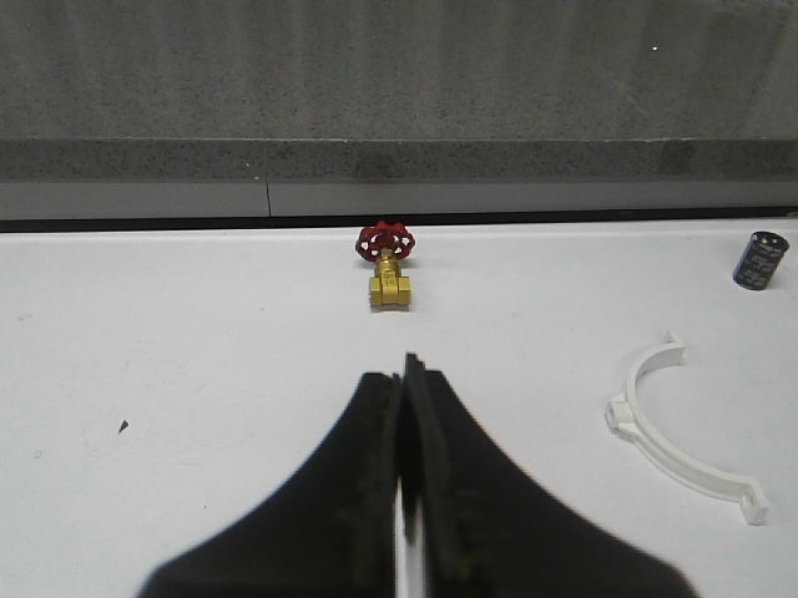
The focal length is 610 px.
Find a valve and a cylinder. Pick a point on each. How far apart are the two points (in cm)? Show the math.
Valve: at (387, 243), depth ≈ 53.6 cm
Cylinder: at (766, 248), depth ≈ 51.5 cm
Difference across the image ≈ 31.7 cm
Depth difference = 53.6 − 51.5 = 2.1 cm
Distance = √(difference across the image² + depth difference²) = √(31.7² + 2.1²) = 31.8 cm
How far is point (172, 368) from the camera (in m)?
0.452
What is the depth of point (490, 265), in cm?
56.2
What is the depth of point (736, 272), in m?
0.551
